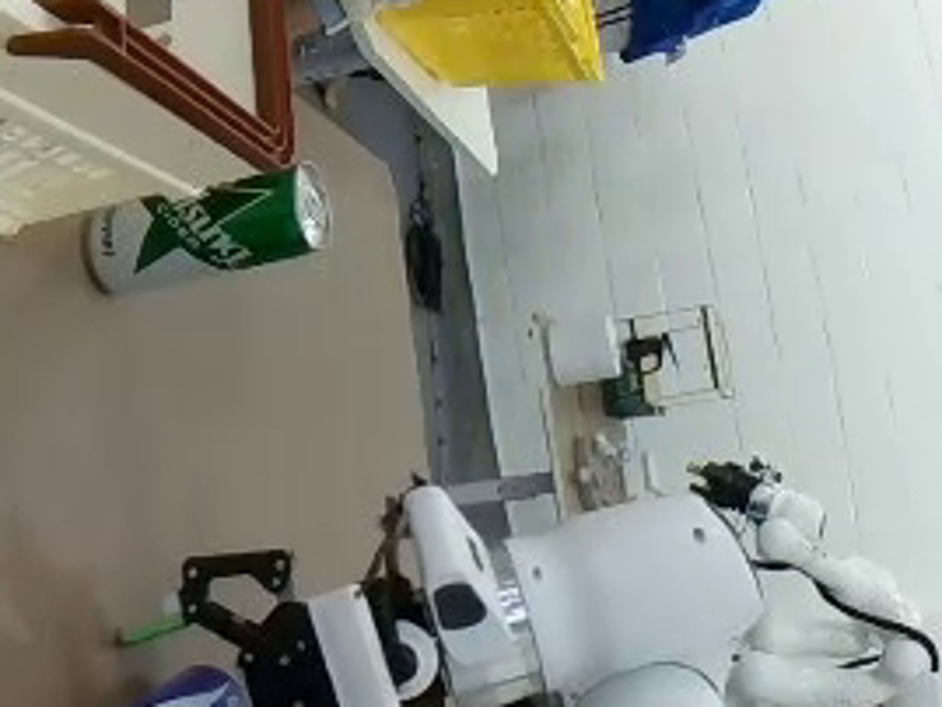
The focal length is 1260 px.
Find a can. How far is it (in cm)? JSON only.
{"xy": [260, 222], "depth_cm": 66.7}
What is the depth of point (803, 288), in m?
4.692
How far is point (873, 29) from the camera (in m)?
4.618
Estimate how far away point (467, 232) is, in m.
5.113
